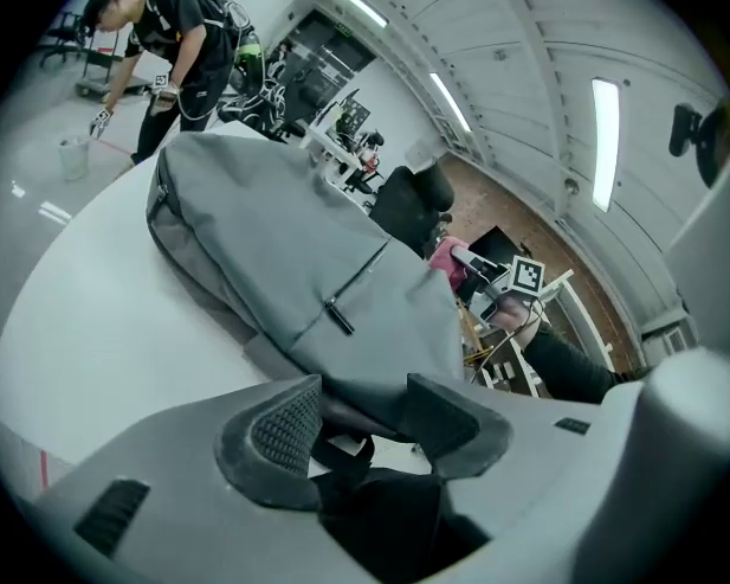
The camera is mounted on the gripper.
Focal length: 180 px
<question>From the camera's point of view, is point 388,123 more than 24 ft away? Return a boolean.</question>
<answer>False</answer>
<question>Give me the depth of point 506,148.</question>
<answer>Approx. 7.4 ft</answer>
<question>Which is the far one, point 406,241 or point 510,160?</question>
<answer>Point 510,160</answer>
<question>Please estimate how far point 501,296 lies from point 388,123.</question>
<answer>Approx. 17.5 ft</answer>
<question>How far is point 369,147 from me, looking through this camera?</question>
<answer>Approx. 7.7 ft</answer>
<question>Find the depth of point 495,205.</question>
<answer>Approx. 9.4 ft</answer>
